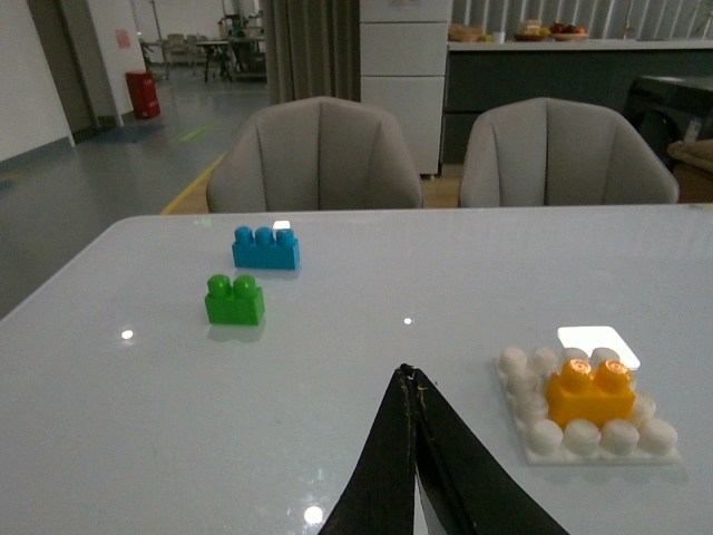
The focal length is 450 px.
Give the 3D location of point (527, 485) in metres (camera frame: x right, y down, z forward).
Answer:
(0.137, 0.170, 0.354)

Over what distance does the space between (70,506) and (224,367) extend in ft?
0.592

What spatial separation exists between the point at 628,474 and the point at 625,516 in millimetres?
41

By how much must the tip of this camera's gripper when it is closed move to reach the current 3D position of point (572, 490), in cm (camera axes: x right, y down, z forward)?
(16.2, 15.0, 24.6)

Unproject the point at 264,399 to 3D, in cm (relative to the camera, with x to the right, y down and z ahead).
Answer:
(-9.2, 12.6, 44.5)

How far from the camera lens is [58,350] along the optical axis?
52.0 cm

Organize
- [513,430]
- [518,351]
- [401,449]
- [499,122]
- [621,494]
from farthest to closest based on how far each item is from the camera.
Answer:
[499,122] → [518,351] → [513,430] → [621,494] → [401,449]

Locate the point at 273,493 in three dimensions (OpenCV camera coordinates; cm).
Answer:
(-6.6, 17.6, 35.5)

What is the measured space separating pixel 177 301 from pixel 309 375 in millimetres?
244

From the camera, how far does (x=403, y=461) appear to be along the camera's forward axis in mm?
71

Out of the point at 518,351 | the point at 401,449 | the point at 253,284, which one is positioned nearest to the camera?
the point at 401,449

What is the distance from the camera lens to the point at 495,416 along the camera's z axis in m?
0.418

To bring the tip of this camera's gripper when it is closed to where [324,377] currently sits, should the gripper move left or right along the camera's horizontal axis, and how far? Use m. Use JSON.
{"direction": "left", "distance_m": 0.042}

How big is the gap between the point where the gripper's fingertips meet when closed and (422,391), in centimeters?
1.4

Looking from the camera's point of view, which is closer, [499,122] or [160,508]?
[160,508]

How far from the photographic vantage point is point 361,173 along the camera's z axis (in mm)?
1007

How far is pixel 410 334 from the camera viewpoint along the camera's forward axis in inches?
21.11

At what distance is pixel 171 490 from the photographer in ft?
1.175

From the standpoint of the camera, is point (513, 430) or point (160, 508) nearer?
point (160, 508)

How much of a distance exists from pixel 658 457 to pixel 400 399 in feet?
1.294

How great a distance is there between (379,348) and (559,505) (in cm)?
23.7

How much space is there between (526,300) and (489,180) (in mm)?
468

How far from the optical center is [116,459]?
0.386 metres

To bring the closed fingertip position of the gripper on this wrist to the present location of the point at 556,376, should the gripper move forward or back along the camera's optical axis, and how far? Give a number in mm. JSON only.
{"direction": "forward", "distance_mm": 296}

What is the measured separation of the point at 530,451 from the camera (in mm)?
381

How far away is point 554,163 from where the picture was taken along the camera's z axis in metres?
1.027
